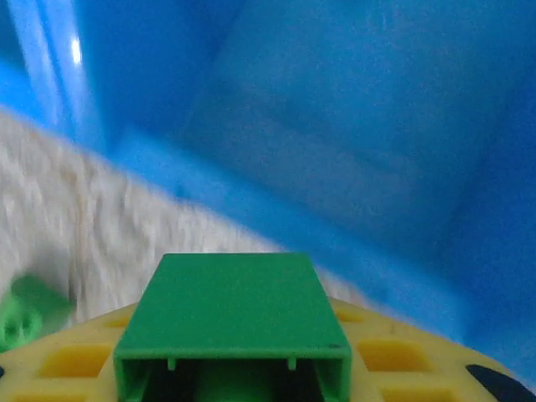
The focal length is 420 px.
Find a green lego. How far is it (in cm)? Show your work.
Pixel: (233, 334)
Edge pixels: (122, 336), (344, 336)
Size in the image = 344 − 122 = 222 px
True size ≈ 3.1 cm
Distance = focal length × true size ÷ size in the image = 420 × 3.1 ÷ 222 = 5.9 cm
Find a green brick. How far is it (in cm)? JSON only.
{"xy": [31, 311], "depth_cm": 17.0}
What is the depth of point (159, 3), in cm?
13.0
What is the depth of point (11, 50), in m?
0.213
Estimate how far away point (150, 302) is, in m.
0.069
